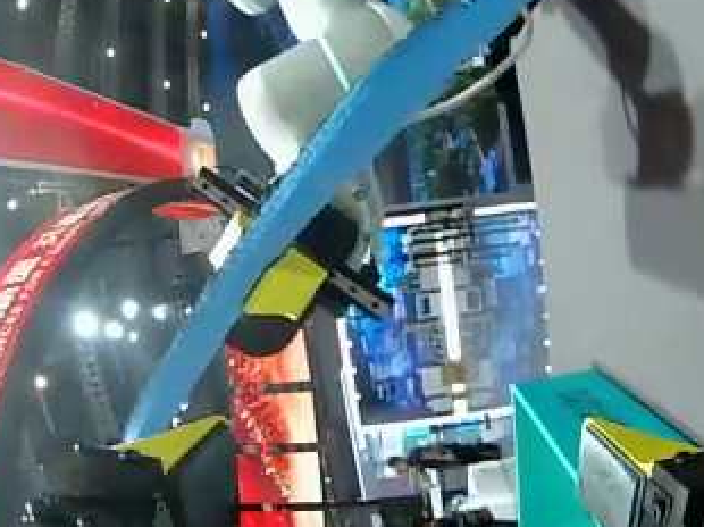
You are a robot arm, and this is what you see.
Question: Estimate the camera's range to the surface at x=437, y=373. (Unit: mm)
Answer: 6127

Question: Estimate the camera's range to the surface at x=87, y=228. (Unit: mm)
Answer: 4650

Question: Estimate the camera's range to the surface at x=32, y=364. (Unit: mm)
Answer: 4086

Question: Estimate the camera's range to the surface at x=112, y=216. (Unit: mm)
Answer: 4966

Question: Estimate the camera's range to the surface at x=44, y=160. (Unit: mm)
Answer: 3966

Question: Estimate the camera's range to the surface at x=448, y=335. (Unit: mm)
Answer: 6042

